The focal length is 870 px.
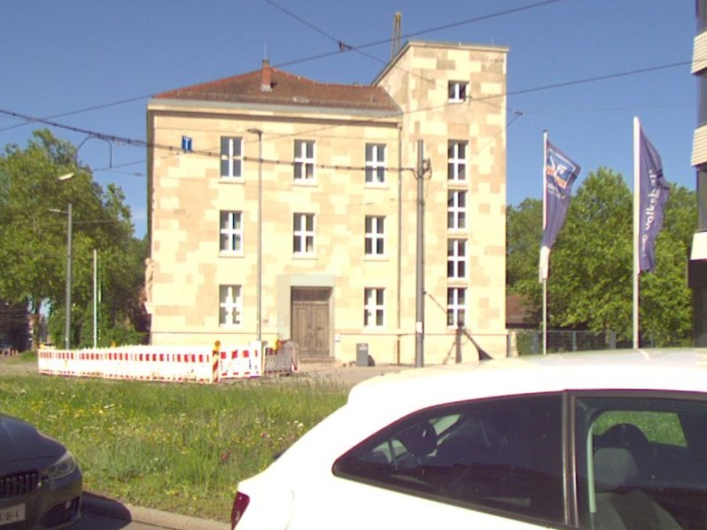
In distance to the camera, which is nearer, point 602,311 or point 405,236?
point 405,236

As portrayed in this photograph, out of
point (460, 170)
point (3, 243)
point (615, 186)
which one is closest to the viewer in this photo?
point (460, 170)

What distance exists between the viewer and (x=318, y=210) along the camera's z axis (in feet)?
142

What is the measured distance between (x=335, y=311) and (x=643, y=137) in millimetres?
21647

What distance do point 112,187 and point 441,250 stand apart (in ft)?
117

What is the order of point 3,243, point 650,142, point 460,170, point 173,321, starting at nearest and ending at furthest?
point 650,142, point 173,321, point 460,170, point 3,243

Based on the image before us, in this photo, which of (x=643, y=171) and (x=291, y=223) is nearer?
(x=643, y=171)

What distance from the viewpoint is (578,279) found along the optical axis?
66.7 metres

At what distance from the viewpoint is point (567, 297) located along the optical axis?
67.2 meters

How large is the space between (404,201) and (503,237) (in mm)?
5175

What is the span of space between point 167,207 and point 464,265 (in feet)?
48.3

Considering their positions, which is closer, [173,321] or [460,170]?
[173,321]

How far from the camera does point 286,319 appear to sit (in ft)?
140

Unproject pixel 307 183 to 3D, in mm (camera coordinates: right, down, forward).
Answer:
(-2311, -3866, 43398)

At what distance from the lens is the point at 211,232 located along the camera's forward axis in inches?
1649

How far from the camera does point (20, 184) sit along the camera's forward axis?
63053 mm

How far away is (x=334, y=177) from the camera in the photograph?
43.5 meters

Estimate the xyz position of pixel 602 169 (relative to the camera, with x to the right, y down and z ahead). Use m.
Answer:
(19.54, -7.23, 71.31)

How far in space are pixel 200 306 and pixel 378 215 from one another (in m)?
9.82

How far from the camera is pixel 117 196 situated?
68869 millimetres

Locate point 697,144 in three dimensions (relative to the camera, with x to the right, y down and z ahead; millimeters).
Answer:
(13649, -4593, 36204)

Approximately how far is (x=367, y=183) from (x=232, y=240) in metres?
7.97

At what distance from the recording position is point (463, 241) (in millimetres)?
43431
